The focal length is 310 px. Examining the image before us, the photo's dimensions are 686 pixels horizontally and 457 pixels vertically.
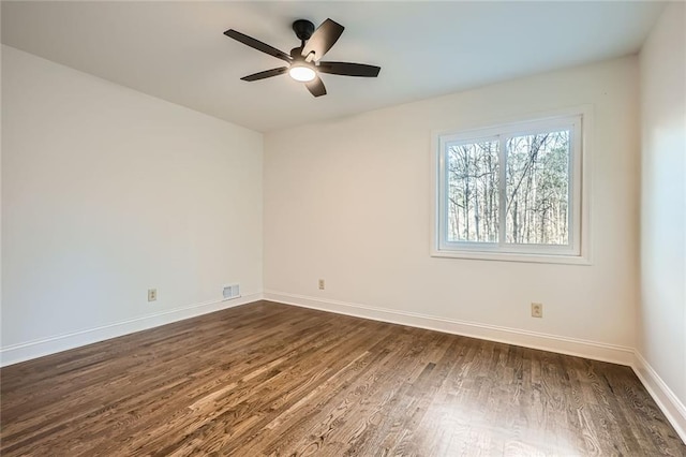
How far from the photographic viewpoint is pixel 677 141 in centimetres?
172

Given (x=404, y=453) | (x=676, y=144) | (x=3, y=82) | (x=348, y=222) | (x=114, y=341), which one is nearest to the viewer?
(x=404, y=453)

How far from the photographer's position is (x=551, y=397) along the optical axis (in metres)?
1.94

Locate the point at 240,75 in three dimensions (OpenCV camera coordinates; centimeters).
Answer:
(-92, -137, 279)

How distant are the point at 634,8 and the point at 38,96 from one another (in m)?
4.26

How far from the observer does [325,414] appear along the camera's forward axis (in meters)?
1.77

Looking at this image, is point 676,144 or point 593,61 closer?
point 676,144

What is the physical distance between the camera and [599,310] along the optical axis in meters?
2.50

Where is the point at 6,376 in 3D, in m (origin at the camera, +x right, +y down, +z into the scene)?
(-2.36, 1.04, 2.19)

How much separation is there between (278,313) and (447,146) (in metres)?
2.72

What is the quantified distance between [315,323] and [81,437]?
2118mm

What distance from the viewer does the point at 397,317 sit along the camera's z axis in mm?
3430

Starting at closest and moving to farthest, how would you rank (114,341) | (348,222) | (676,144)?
(676,144)
(114,341)
(348,222)

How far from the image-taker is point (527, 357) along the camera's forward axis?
2527 mm

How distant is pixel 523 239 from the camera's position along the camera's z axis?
2863mm

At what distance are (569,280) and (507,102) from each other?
1.66 metres

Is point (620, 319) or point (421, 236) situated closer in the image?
point (620, 319)

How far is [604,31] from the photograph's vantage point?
2.09 meters

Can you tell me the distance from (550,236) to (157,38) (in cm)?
352

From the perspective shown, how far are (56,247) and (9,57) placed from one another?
58.2 inches

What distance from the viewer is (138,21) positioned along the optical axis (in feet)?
6.75

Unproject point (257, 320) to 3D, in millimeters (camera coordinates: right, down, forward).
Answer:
(-969, 1042, 3537)

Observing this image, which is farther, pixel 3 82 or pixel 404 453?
pixel 3 82
